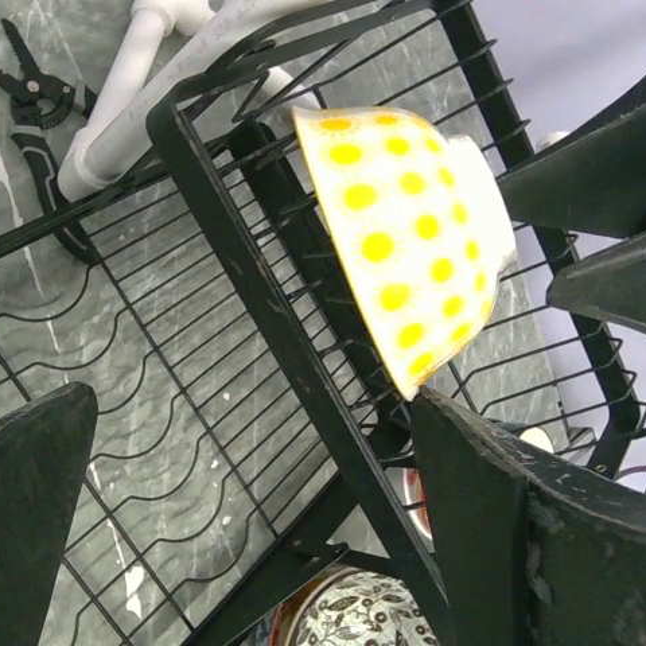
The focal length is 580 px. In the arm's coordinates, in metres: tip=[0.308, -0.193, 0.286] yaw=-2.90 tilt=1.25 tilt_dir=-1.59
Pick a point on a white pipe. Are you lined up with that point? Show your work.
White pipe: pixel (98, 160)
Going straight down, the gripper lands at: (4, 446)
Gap right in the picture ~ 0.015 m
Gap up in the picture ~ 0.164 m
Picture right, in the arm's axes = (cos(yaw), sin(yaw)) = (cos(-2.90), sin(-2.90)) = (-0.971, -0.239)
Picture up, in the arm's axes = (-sin(yaw), cos(yaw)) = (0.239, -0.971)
Move = gap right * picture right + gap up * picture up = 0.015 * (-0.971, -0.239) + 0.164 * (0.239, -0.971) = (0.025, -0.163) m
Target = tip + move = (0.308, -0.193) + (0.025, -0.163) = (0.333, -0.356) m
Distance to move = sqrt(0.025**2 + (-0.163)**2) = 0.165 m
Lined up (within 0.02 m)? 0.165 >= 0.02, so no
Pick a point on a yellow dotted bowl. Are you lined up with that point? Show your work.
Yellow dotted bowl: pixel (412, 207)
Going straight down, the gripper lands at: (4, 446)
Gap right in the picture ~ 0.043 m
Gap up in the picture ~ 0.057 m
Picture right, in the arm's axes = (cos(yaw), sin(yaw)) = (cos(-2.90), sin(-2.90)) = (-0.971, -0.239)
Picture up, in the arm's axes = (-sin(yaw), cos(yaw)) = (0.239, -0.971)
Move = gap right * picture right + gap up * picture up = 0.043 * (-0.971, -0.239) + 0.057 * (0.239, -0.971) = (-0.028, -0.066) m
Target = tip + move = (0.308, -0.193) + (-0.028, -0.066) = (0.280, -0.259) m
Distance to move = sqrt((-0.028)**2 + (-0.066)**2) = 0.072 m
Lined up (within 0.02 m)? 0.072 >= 0.02, so no
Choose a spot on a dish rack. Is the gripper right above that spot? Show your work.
Dish rack: pixel (281, 409)
Going straight down, the gripper lands at: (4, 446)
Gap right in the picture ~ 0.215 m
Gap up in the picture ~ 0.042 m
Picture right, in the arm's axes = (cos(yaw), sin(yaw)) = (cos(-2.90), sin(-2.90)) = (-0.971, -0.239)
Picture up, in the arm's axes = (-sin(yaw), cos(yaw)) = (0.239, -0.971)
Move = gap right * picture right + gap up * picture up = 0.215 * (-0.971, -0.239) + 0.042 * (0.239, -0.971) = (-0.199, -0.092) m
Target = tip + move = (0.308, -0.193) + (-0.199, -0.092) = (0.109, -0.285) m
Distance to move = sqrt((-0.199)**2 + (-0.092)**2) = 0.219 m
Lined up (within 0.02 m)? 0.219 >= 0.02, so no
